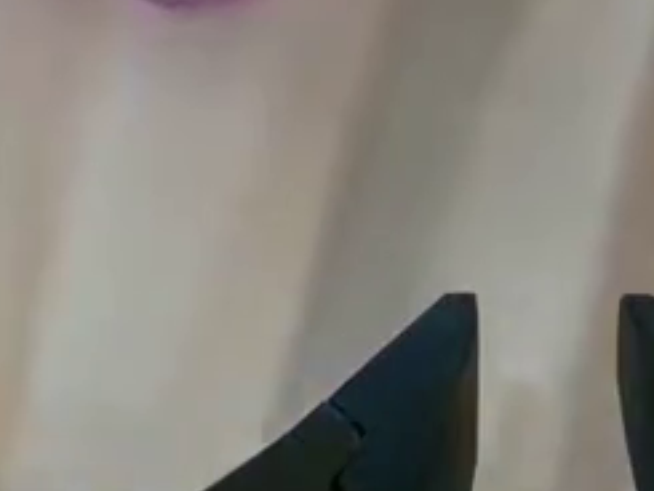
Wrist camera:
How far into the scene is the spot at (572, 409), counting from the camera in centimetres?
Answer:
37.6 centimeters
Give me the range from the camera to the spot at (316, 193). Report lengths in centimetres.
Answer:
32.1 centimeters
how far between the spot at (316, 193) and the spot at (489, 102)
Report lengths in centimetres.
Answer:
9.1 centimeters
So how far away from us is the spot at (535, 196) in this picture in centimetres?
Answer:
36.3 centimeters
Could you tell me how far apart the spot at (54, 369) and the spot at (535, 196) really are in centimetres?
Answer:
19.7 centimeters
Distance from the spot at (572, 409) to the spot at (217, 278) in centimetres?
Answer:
16.6 centimeters
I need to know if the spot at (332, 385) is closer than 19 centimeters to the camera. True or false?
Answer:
false
